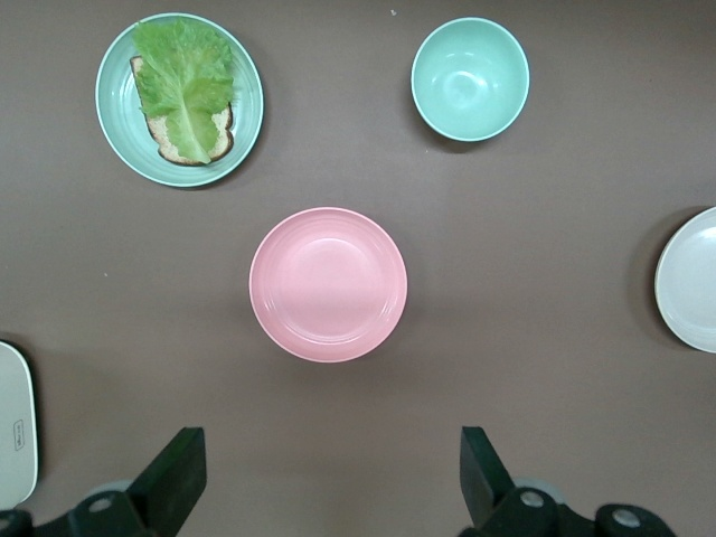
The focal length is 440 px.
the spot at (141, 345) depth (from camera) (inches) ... 23
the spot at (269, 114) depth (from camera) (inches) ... 22
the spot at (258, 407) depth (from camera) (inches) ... 23
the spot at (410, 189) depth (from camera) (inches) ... 22
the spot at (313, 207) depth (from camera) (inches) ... 22
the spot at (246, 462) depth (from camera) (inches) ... 24
